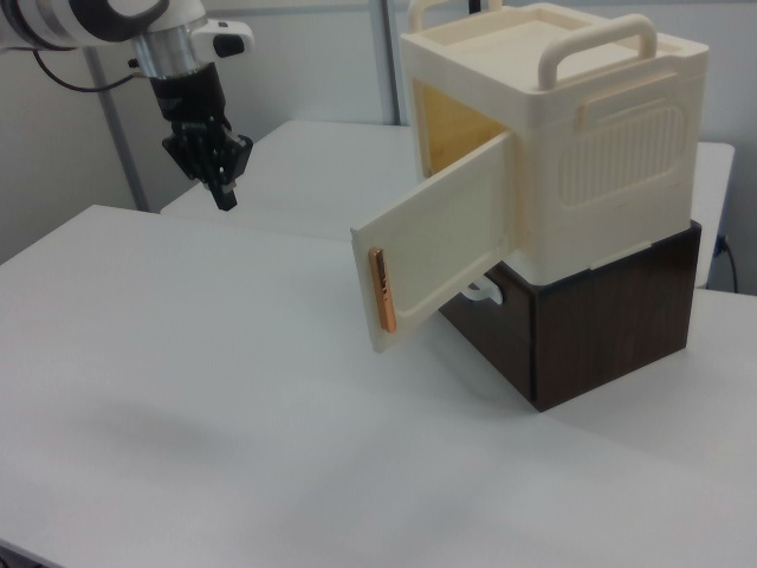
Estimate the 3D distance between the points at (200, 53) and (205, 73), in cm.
3.2
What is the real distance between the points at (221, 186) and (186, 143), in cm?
6.6
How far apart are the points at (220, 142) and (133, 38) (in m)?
0.144
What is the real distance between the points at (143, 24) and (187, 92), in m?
0.097
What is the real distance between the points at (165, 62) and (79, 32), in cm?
10.7
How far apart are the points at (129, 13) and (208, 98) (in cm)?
14.6
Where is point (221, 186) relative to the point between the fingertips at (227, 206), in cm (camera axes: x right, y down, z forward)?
-0.1, -2.2, -2.8
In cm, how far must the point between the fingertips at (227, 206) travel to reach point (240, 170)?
6.1
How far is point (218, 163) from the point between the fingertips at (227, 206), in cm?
6.8
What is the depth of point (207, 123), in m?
0.831
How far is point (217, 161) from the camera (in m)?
0.863
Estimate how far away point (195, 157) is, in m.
0.867
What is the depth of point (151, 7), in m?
0.703
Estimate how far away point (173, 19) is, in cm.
75.4
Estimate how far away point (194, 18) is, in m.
0.778
